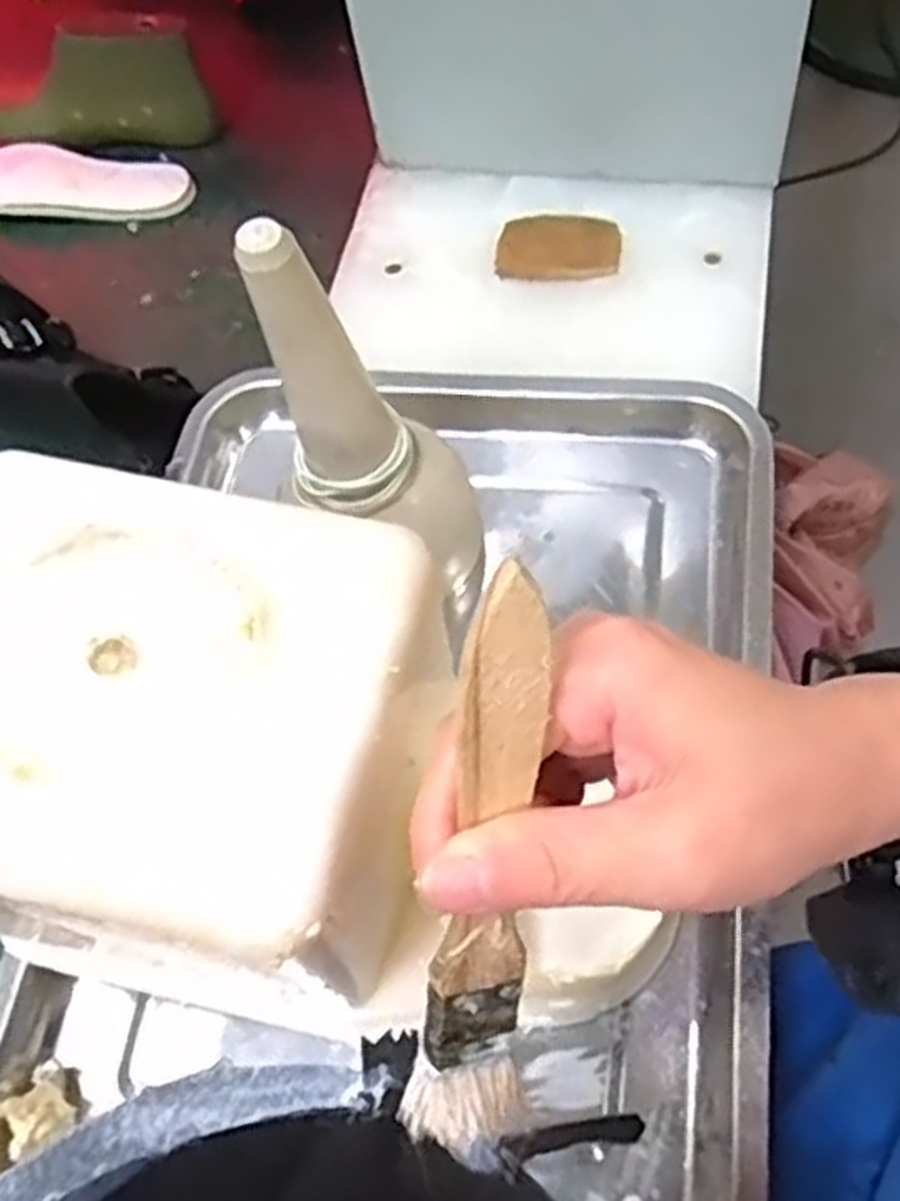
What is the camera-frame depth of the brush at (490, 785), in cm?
21.9
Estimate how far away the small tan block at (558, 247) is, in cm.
58.3
